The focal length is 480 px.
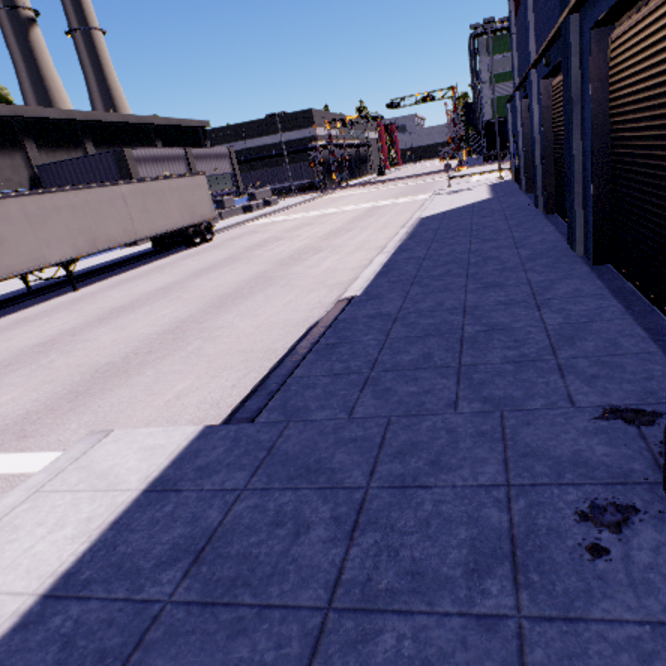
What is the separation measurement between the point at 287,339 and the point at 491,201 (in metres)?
16.8

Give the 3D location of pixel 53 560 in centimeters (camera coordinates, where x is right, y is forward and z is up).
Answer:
(-238, 446, -197)

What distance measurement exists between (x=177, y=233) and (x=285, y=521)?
2680 cm

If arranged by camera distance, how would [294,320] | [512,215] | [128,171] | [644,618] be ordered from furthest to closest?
[128,171]
[512,215]
[294,320]
[644,618]

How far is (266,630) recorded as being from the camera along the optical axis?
324 cm

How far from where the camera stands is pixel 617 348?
5.83m

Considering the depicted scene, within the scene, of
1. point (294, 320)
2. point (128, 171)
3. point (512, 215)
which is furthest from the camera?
point (128, 171)

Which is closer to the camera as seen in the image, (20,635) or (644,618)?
(644,618)

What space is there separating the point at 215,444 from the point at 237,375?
8.95 feet

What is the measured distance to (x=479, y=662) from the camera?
267 cm

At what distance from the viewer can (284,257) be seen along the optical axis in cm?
1963

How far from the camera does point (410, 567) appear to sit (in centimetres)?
342

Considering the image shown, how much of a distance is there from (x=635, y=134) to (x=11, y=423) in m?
11.2

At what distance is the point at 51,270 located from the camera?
28.0m

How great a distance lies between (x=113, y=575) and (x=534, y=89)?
1868 centimetres

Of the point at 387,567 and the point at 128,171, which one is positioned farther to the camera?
the point at 128,171

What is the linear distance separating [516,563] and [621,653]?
0.81 meters

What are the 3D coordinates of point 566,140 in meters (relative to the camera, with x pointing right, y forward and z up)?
(5.41, 10.53, 4.45)

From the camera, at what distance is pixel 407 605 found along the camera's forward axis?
3.14 metres

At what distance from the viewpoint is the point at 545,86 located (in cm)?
1550

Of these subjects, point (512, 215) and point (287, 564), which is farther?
point (512, 215)

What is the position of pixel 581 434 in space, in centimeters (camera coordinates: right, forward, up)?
(240, 438, -98)

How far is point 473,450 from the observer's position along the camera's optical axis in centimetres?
453
